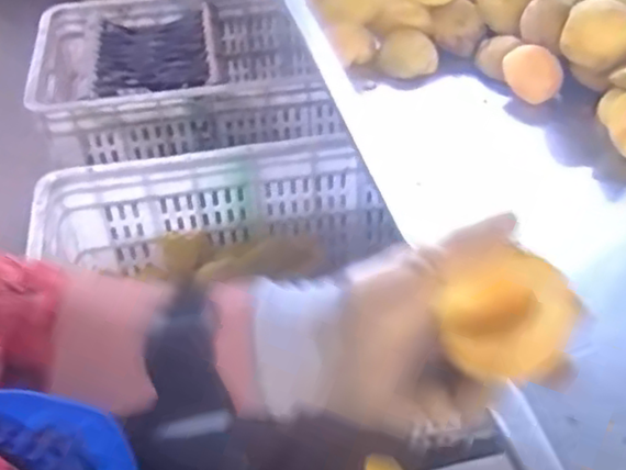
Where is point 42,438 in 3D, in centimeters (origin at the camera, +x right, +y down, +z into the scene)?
(-10.5, 7.9, 28.5)

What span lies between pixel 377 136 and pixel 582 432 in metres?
0.365

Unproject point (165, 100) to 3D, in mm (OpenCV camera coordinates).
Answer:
(-205, -185, 1028)

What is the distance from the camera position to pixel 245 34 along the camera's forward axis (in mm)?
1317

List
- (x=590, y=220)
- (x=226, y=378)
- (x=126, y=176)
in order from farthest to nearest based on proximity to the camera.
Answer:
(x=126, y=176) → (x=590, y=220) → (x=226, y=378)

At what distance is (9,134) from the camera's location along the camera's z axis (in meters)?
1.900

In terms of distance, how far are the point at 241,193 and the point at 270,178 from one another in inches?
1.74

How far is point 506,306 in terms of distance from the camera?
368 mm

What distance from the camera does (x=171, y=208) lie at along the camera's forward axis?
37.29 inches

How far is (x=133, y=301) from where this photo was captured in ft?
1.231

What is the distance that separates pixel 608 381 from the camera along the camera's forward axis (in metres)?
0.502

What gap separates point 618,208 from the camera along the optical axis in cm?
63.0

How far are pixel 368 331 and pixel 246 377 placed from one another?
65 millimetres

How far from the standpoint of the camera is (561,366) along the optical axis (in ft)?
1.201

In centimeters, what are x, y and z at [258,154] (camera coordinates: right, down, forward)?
(-6.8, -10.1, 92.9)

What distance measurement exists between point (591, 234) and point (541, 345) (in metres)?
0.285

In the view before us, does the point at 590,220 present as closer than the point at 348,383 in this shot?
No

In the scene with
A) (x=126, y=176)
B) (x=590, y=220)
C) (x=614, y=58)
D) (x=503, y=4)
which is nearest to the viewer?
(x=590, y=220)

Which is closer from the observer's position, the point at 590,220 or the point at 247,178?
the point at 590,220

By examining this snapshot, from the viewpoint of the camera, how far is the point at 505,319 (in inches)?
14.35

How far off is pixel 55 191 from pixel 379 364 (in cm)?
65.3

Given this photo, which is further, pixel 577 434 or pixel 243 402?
pixel 577 434

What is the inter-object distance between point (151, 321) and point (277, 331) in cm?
6.5
